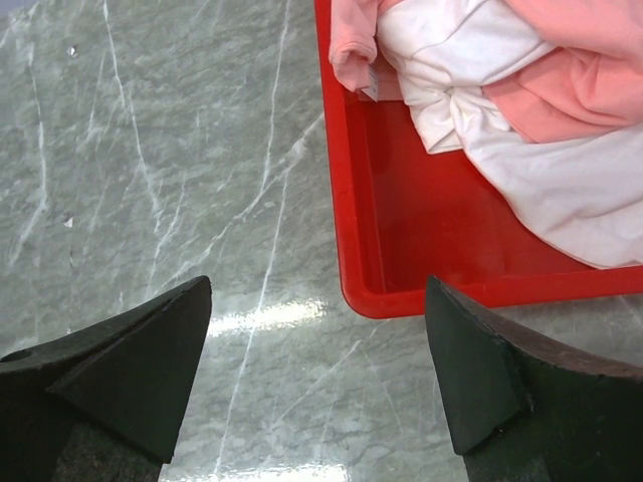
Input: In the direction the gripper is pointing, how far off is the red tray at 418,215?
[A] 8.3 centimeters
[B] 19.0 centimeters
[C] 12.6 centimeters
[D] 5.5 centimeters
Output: [C] 12.6 centimeters
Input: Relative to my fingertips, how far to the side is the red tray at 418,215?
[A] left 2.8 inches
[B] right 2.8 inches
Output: [B] right 2.8 inches
